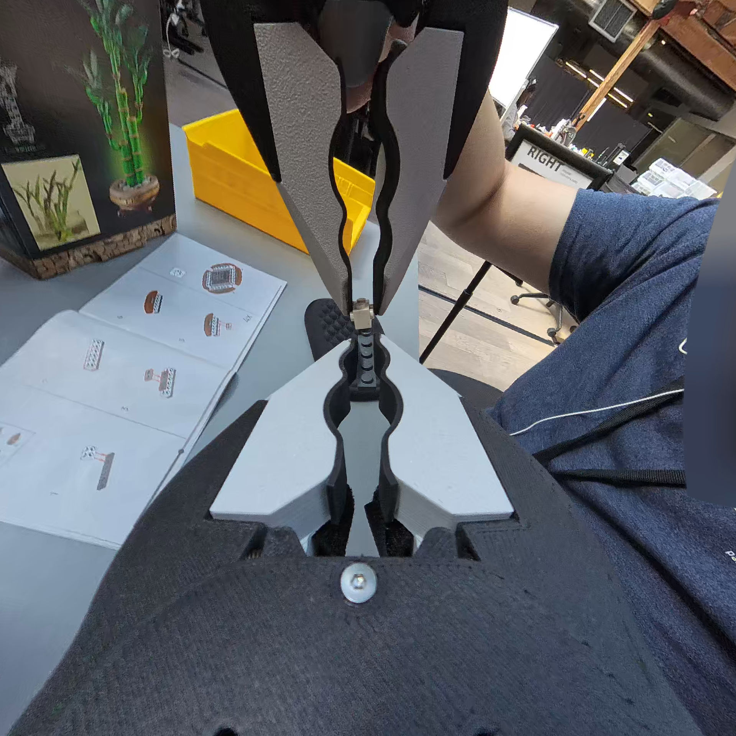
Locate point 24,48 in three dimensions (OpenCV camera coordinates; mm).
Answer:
(-266, -247, 239)

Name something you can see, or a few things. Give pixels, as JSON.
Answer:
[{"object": "bright window", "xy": [521, 51]}]

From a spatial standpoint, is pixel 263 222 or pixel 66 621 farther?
pixel 263 222

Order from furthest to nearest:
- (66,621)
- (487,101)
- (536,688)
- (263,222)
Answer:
(263,222)
(487,101)
(66,621)
(536,688)

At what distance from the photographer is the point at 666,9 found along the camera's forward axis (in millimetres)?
4568

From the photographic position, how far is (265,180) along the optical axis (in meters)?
0.485

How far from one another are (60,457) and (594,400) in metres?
0.484

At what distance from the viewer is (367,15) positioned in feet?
0.349

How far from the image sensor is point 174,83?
101.04 inches

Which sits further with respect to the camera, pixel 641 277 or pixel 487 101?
pixel 641 277

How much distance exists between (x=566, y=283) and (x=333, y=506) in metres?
0.378

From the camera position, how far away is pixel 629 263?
0.308 meters

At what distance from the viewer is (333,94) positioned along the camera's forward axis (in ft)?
0.336

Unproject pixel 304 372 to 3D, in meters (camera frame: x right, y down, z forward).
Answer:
(-0.022, 0.002, 0.108)

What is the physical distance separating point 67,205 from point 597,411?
57.3 centimetres

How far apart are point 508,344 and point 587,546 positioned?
2.314 m

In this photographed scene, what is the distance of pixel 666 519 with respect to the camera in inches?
8.90

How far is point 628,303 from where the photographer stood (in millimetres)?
302
